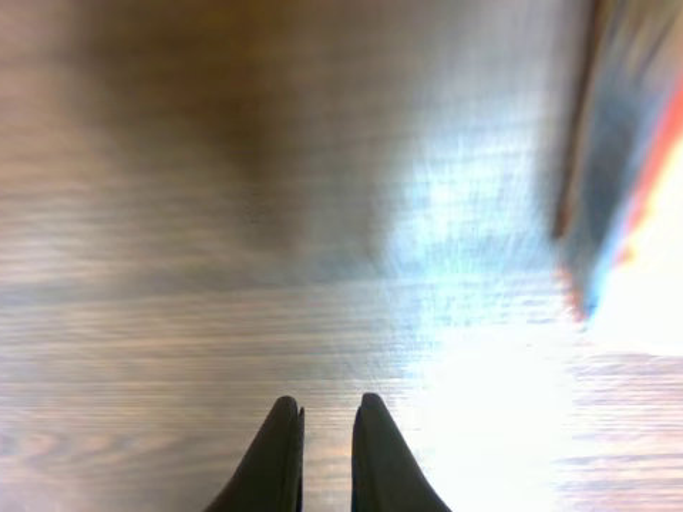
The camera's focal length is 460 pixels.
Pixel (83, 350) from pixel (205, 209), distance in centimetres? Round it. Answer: Just about 8cm.
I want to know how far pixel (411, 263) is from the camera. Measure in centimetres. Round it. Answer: That's 10cm.
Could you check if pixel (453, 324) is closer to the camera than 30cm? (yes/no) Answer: Yes
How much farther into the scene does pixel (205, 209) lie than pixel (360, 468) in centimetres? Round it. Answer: Roughly 3cm farther from the camera.
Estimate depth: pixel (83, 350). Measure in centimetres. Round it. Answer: Estimated at 14cm.
